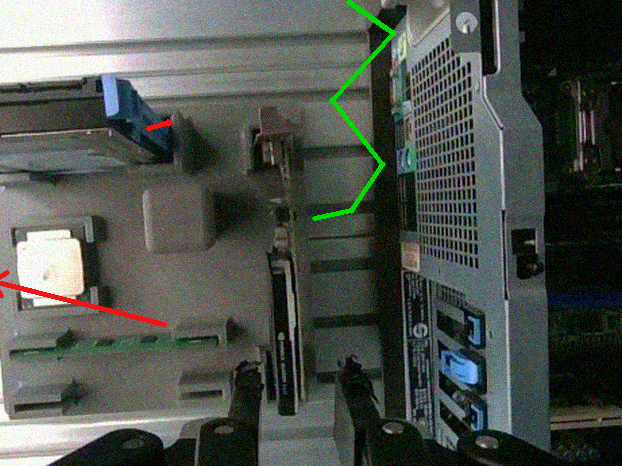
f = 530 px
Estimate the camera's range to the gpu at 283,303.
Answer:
11.6 inches
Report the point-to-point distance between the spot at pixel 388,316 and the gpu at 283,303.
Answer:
4.0 inches
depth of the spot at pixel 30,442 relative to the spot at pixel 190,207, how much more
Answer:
5.5 inches
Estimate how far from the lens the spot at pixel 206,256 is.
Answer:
14.4 inches
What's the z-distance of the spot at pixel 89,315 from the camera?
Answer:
14.1 inches
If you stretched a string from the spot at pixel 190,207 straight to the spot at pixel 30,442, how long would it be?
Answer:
10.2 inches
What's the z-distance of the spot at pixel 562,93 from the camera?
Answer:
14.5 inches
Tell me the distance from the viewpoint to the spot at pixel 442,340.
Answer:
13.6 inches
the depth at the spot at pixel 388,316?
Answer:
14.5 inches
